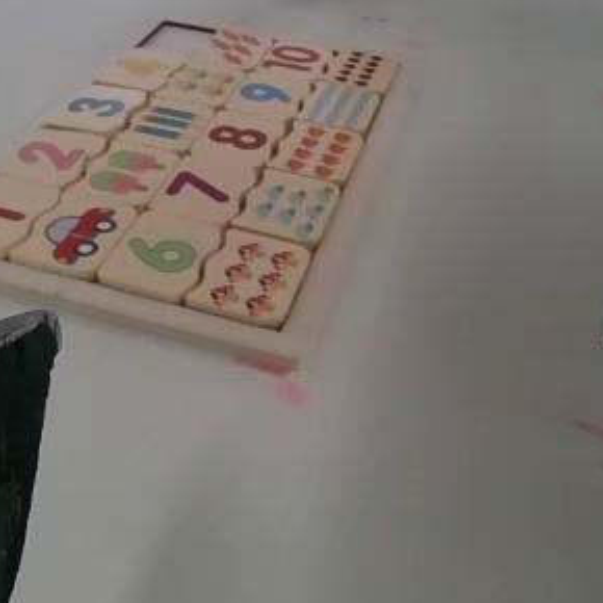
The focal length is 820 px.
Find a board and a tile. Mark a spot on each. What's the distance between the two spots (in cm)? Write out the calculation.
Board: pixel (186, 198), depth ≈ 26.9 cm
Tile: pixel (254, 275), depth ≈ 24.1 cm
Gap in the image plane ≈ 3.3 cm
Depth gap = 26.9 − 24.1 = 2.8 cm
Straight-line distance = √(gap in the image plane² + depth gap²) = √(3.3² + 2.8²) = 4.3 cm
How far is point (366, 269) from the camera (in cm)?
25.0
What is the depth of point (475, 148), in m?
0.313
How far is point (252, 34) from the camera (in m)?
0.379
